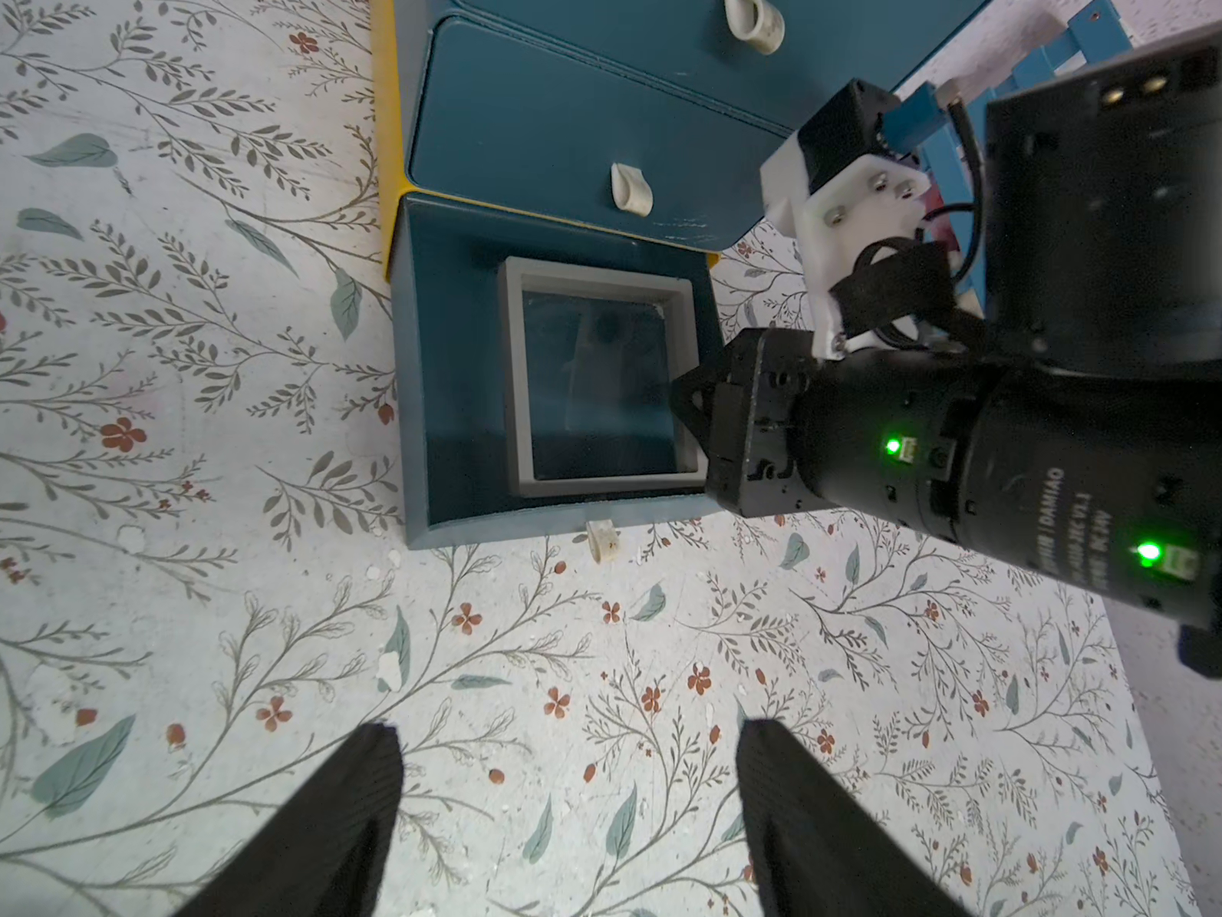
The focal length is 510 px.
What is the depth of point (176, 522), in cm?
21.6
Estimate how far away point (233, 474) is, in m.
0.23
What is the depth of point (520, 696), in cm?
25.4
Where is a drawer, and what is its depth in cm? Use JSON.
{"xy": [528, 123], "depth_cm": 20.1}
